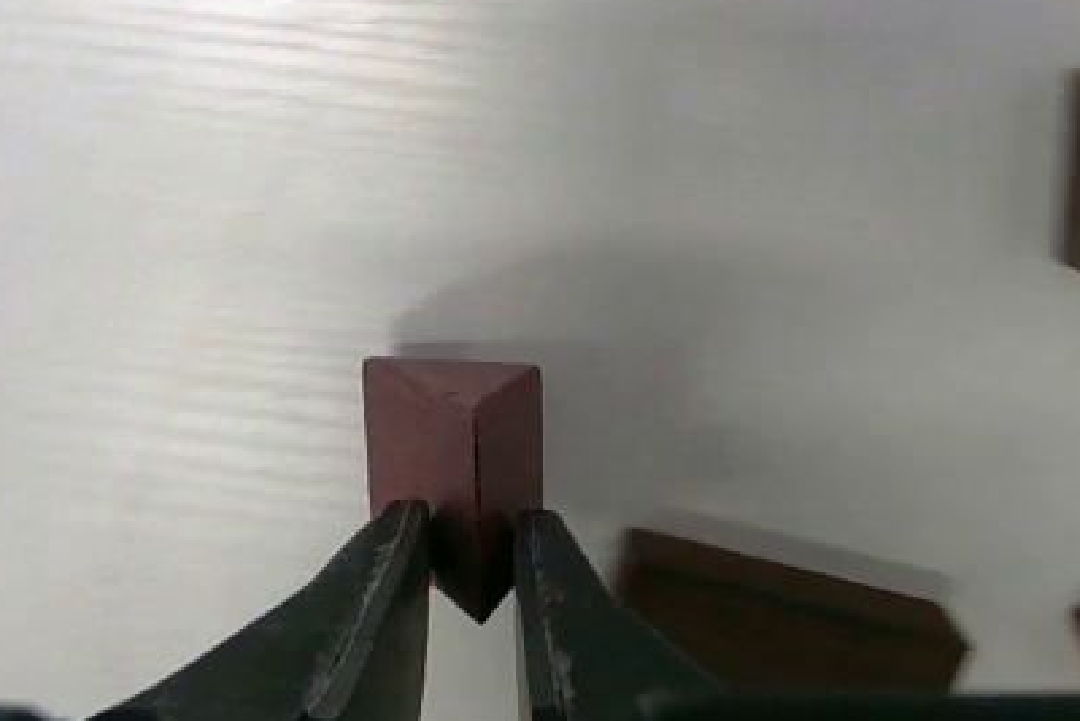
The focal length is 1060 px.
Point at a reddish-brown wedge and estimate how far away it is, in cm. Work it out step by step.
Pixel: (452, 441)
Edges: (452, 360), (452, 598)
Apparent span = 598 - 360 = 238 px
True span ≈ 3.5 cm
Depth = focal length * true span / apparent span = 1060 * 3.5 / 238 = 15.6 cm
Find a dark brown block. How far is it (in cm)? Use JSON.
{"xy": [781, 608], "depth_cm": 17.6}
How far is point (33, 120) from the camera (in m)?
0.170
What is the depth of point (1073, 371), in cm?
17.8
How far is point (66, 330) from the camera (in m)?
0.181
